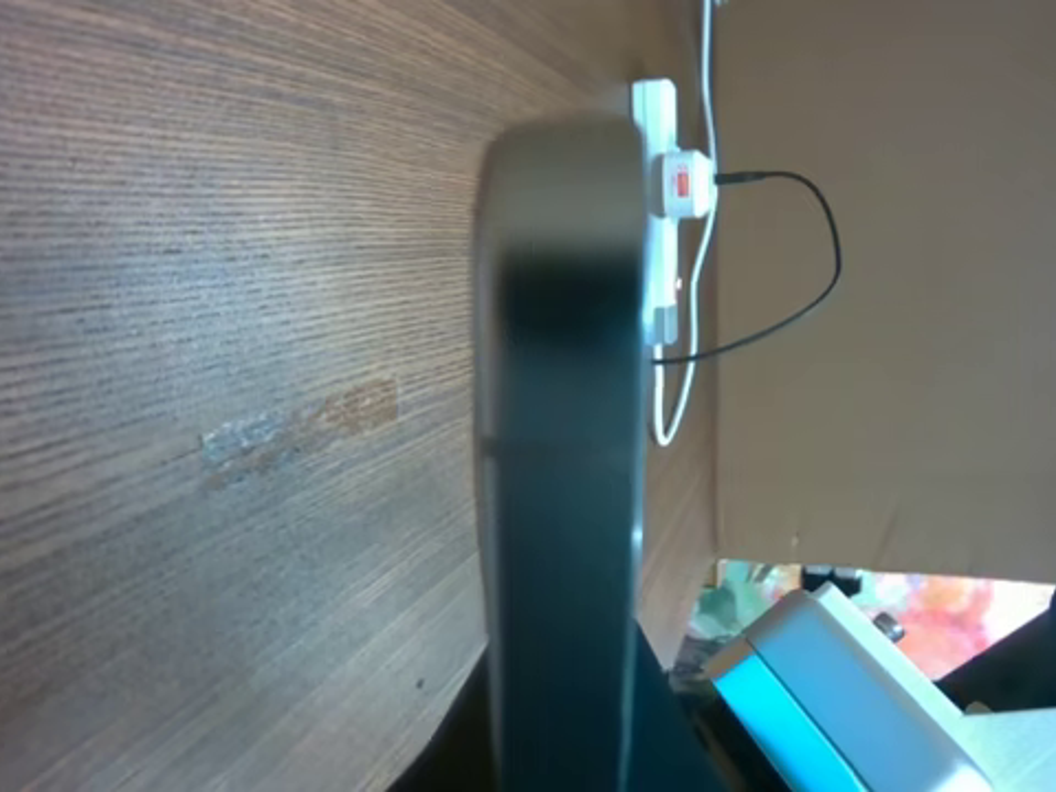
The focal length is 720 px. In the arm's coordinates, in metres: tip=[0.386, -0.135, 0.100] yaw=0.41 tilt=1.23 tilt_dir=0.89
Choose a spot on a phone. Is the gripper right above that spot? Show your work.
Phone: pixel (804, 709)
Going straight down, the gripper lands at: (6, 562)
Error right in the picture: about 0.028 m
Error up in the picture: about -0.014 m
Picture right, in the arm's axes = (cos(yaw), sin(yaw)) = (cos(0.41), sin(0.41)) = (0.917, 0.399)
Picture up, in the arm's axes = (-sin(yaw), cos(yaw)) = (-0.399, 0.917)
Move = error right * picture right + error up * picture up = 0.028 * (0.917, 0.399) + (-0.014) * (-0.399, 0.917) = (0.031, -0.002) m
Goal = tip + move = (0.386, -0.135) + (0.031, -0.002) = (0.417, -0.137) m
Length of the move = sqrt(0.031^2 + (-0.002)^2) = 0.031 m
Lined up (within 0.02 m)? 0.031 >= 0.02, so no
